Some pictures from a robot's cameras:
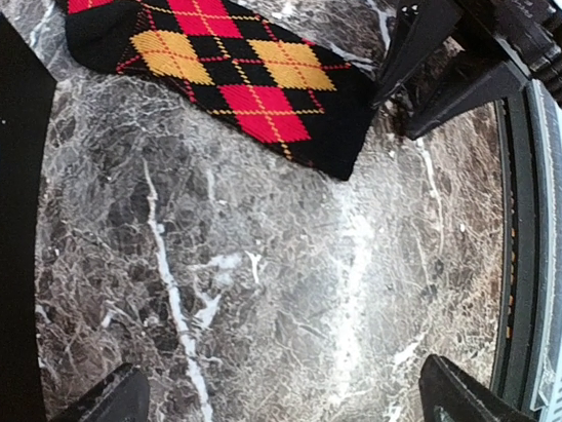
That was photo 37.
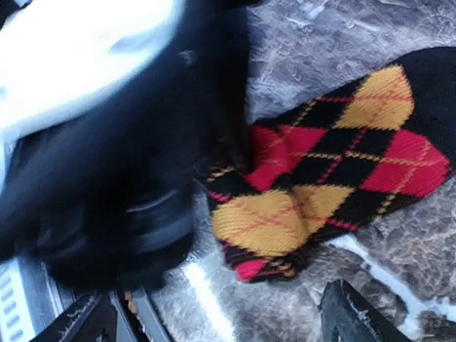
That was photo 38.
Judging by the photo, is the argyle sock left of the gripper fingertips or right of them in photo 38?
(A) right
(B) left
A
